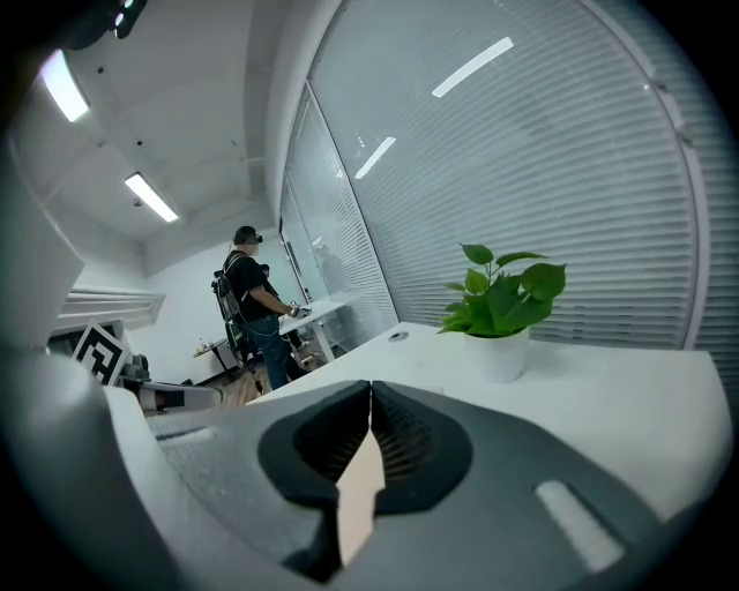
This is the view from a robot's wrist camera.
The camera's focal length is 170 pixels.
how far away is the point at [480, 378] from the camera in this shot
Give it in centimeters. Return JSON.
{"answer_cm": 25.4}
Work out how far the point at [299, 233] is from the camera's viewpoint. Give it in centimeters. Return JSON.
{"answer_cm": 205.0}
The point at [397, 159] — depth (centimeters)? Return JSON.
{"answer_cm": 55.2}
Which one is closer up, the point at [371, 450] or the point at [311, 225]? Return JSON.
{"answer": "point at [371, 450]"}
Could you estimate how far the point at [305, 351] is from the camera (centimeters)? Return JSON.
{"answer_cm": 263.6}
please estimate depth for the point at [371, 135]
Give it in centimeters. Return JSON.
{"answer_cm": 58.7}
